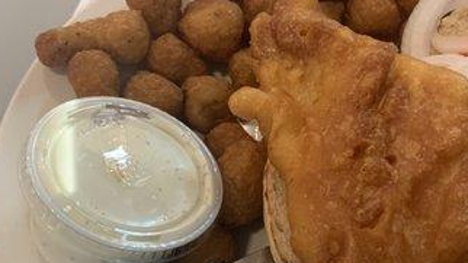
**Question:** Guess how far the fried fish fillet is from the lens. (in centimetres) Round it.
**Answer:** 42 cm.

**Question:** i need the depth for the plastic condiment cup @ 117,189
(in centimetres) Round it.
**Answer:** 44 cm.

